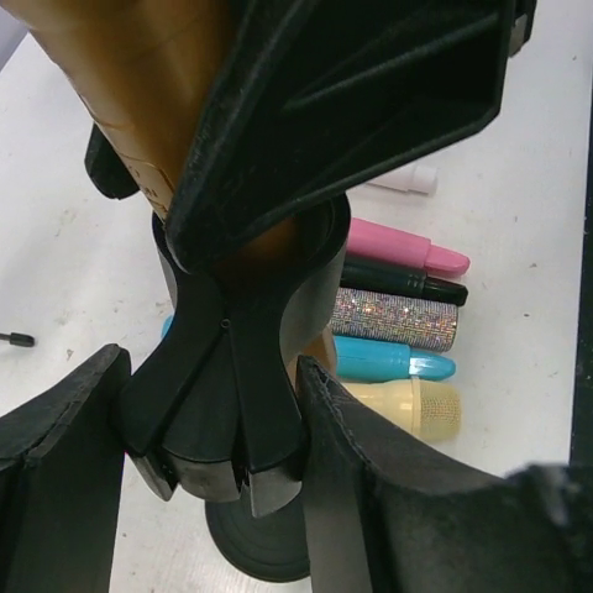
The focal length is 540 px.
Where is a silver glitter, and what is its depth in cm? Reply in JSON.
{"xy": [373, 315], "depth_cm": 43.1}
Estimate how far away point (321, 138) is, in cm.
11.4
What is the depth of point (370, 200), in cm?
52.2
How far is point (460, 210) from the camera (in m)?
0.503
